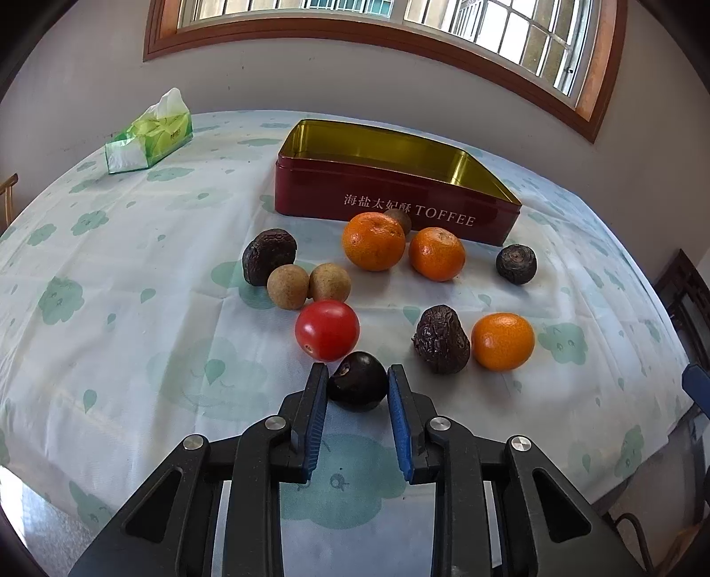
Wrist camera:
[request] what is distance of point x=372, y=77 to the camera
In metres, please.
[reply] 0.549
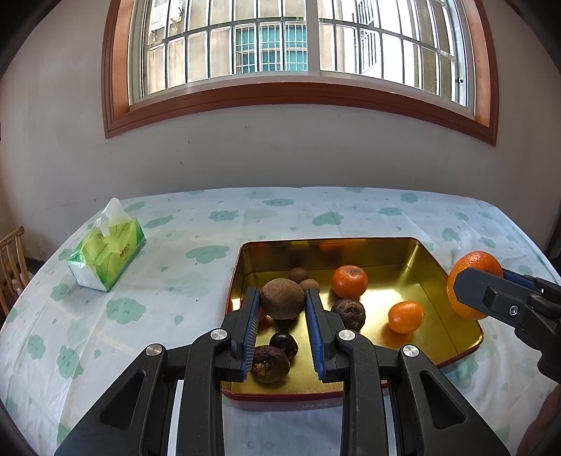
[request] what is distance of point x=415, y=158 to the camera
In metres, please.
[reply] 0.581
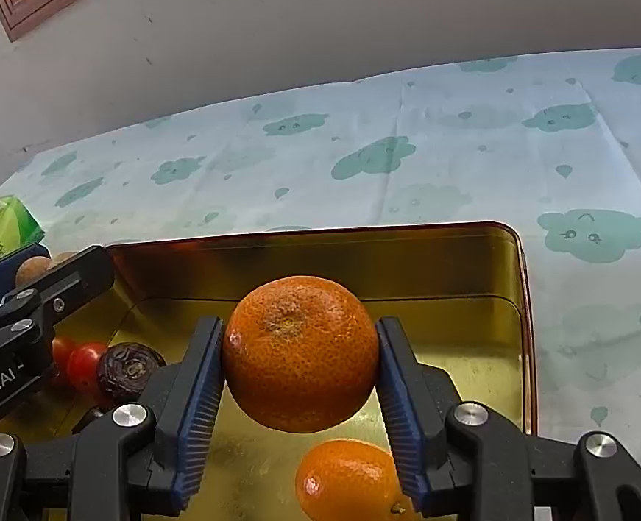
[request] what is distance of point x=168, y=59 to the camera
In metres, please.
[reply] 0.643
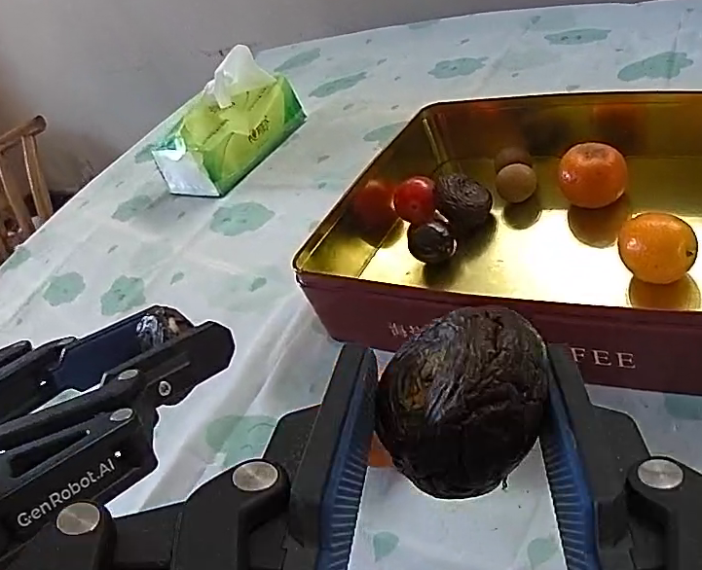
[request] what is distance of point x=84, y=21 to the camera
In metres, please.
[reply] 1.442
